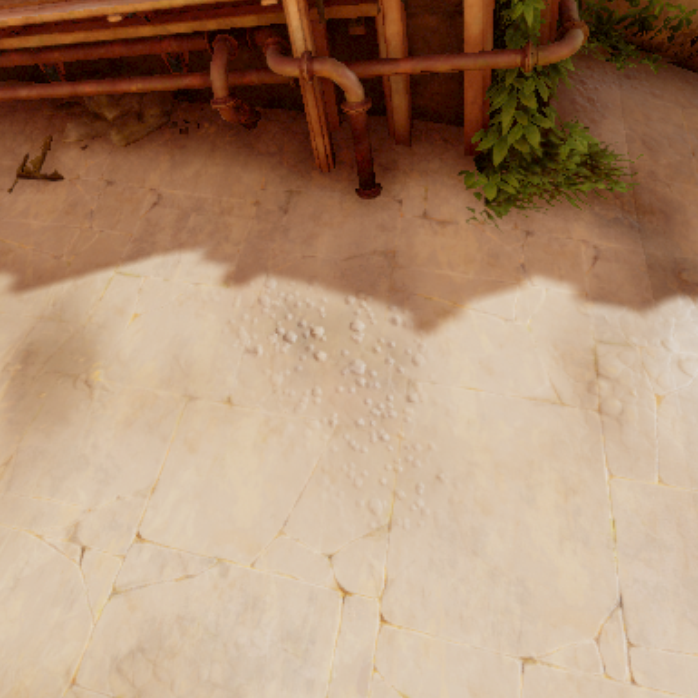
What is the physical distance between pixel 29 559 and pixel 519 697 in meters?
3.10

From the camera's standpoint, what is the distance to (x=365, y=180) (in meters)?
5.42

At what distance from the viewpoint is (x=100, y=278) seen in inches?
206

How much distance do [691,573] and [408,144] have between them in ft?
13.4

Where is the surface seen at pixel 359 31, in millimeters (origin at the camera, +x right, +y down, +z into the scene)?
(105, -2987, 5076)

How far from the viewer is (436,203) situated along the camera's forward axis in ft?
18.0

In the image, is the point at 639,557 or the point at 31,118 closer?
the point at 639,557

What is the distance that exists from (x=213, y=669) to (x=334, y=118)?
15.6 ft

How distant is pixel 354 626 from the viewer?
3.81 meters

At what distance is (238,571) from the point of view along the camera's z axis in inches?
156

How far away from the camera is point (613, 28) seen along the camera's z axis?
21.2 feet

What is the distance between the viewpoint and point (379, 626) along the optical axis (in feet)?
12.5

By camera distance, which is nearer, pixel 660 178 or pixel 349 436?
pixel 349 436

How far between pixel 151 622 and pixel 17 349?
257 centimetres

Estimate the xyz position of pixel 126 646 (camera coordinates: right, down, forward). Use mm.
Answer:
(-1345, 1732, 3688)

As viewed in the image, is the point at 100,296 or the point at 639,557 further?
the point at 100,296

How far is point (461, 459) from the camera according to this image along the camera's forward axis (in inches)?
172

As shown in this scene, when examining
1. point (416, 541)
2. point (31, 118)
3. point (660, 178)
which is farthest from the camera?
point (31, 118)

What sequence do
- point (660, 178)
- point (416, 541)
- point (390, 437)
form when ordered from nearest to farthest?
point (416, 541) < point (390, 437) < point (660, 178)

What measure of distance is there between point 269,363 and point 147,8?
3.27 meters

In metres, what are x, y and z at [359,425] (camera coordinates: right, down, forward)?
(0.06, 0.53, 4.48)

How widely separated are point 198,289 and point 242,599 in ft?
8.27

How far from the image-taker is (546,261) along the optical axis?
17.0ft
